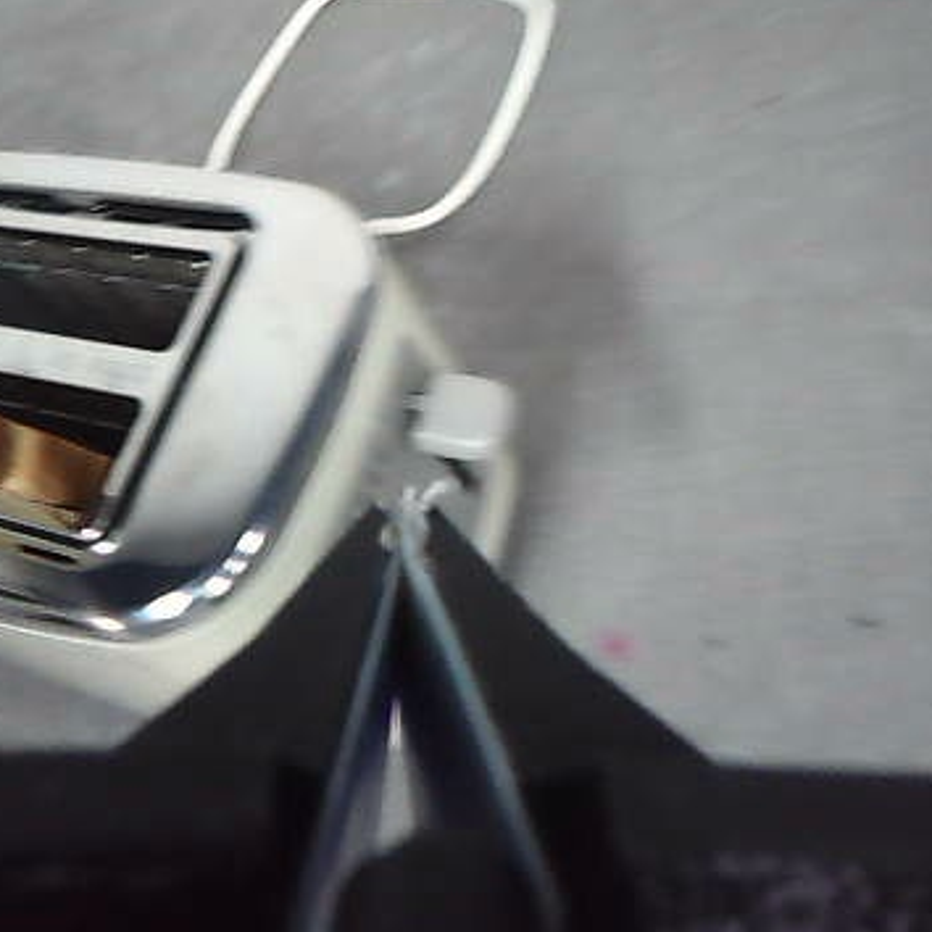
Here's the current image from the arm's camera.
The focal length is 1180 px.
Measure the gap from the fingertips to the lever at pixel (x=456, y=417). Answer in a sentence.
The distance from the fingertips to the lever at pixel (x=456, y=417) is 9.2 inches.
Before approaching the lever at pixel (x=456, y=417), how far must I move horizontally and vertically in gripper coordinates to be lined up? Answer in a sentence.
In the gripper's frame, pointing the fingers straight at the lever at pixel (x=456, y=417) calls for a shift of 0.4 inches right and 3.7 inches down.
